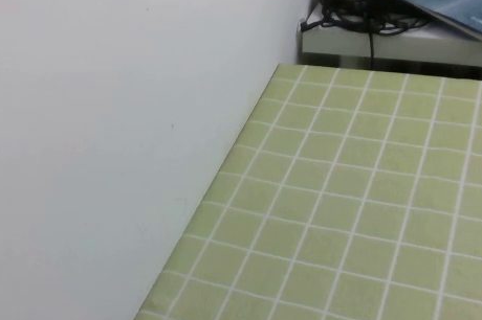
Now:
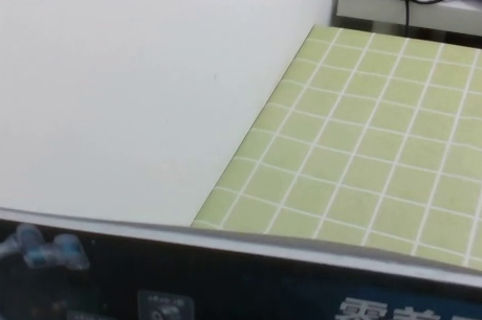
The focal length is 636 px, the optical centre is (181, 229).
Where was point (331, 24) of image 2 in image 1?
[297, 61]
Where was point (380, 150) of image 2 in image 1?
[349, 186]
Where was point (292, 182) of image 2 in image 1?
[261, 225]
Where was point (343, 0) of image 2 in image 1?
[307, 37]
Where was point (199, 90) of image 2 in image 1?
[154, 142]
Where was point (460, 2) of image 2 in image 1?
[423, 31]
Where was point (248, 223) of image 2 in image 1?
[218, 271]
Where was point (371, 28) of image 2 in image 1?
[338, 63]
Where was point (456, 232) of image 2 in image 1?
[428, 269]
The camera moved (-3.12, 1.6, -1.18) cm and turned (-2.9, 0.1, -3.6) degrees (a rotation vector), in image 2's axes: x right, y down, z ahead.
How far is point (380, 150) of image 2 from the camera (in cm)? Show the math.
Same point in image 1: (349, 186)
Lens distortion: small
Corrected for the turn = (349, 186) rotated by (2.9, -0.1, 3.6) degrees = (352, 164)
Shift in x = 352 − 380 = -28 px
Pixels from centre = 352 − 181 = 171 px
Depth = (focal length × move right − pixels from centre × move ahead) ÷ shift = (636 × (-3.12) − 171 × (-1.18)) ÷ (-28) = (-1984.32 − (-201.78)) ÷ (-28) = -1782.54 ÷ (-28) = 63.7 cm
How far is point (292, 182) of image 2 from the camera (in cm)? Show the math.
Same point in image 1: (261, 225)
Lens distortion: small
Corrected for the turn = (261, 225) rotated by (2.9, -0.1, 3.6) degrees = (261, 198)
Shift in x = 261 − 292 = -31 px
Pixels from centre = 261 − 181 = 80 px
Depth = (focal length × move right − pixels from centre × move ahead) ÷ shift = (636 × (-3.12) − 80 × (-1.18)) ÷ (-31) = (-1984.32 − (-94.4)) ÷ (-31) = -1889.92 ÷ (-31) = 61.0 cm
